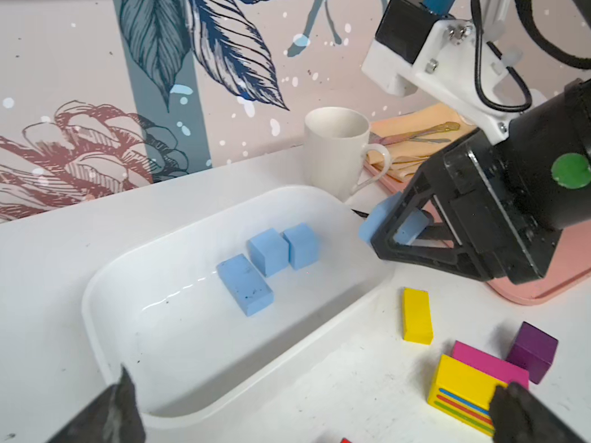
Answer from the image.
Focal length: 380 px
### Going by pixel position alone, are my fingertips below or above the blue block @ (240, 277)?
below

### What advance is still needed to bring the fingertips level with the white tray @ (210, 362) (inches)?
about 6.4 inches

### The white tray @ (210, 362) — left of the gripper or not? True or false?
true

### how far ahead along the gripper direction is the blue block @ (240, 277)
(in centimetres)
about 23.5 centimetres

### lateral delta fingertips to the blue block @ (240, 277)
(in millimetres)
70 millimetres to the left

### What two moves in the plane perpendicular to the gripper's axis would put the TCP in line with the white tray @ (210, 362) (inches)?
3.4 inches to the left; 7.3 inches down

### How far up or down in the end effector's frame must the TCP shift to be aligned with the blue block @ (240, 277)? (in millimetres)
160 millimetres down

